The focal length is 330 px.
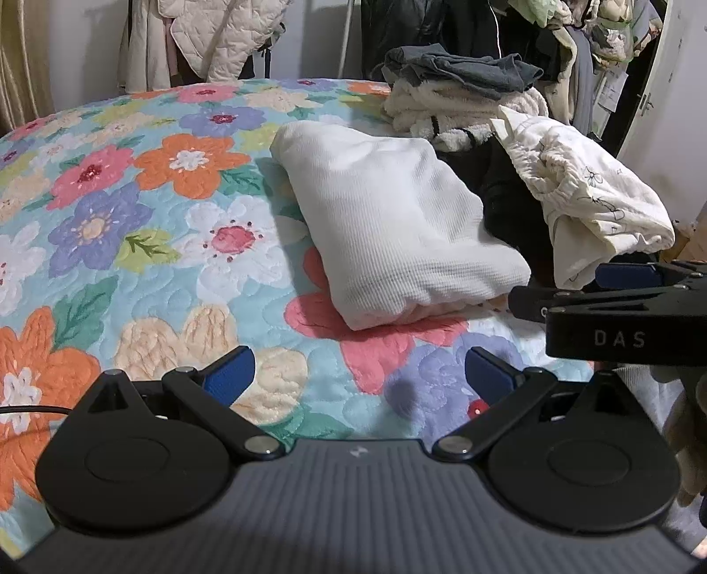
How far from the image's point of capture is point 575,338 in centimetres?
10.5

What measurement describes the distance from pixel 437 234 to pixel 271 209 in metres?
0.179

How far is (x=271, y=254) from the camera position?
30.4 cm

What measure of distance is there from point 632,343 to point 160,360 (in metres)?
0.281

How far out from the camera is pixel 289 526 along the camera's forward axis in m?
0.042

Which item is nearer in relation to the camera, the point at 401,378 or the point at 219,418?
the point at 219,418

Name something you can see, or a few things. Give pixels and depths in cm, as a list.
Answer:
- floral quilt [132, 229]: 29.7 cm

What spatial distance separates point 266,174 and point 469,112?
0.312 metres

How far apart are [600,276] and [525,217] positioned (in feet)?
0.340

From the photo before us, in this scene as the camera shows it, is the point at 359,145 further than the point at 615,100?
No

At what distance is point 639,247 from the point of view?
0.722ft

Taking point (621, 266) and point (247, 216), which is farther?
point (247, 216)

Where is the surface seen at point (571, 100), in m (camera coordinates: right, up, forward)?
(0.971, 0.797, 1.108)

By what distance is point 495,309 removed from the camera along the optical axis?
0.301 m

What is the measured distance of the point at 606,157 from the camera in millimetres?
283

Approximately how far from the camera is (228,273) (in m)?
0.279

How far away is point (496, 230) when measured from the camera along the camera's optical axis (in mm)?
299

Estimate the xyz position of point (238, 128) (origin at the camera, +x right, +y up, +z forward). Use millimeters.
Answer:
(-194, 242, 479)
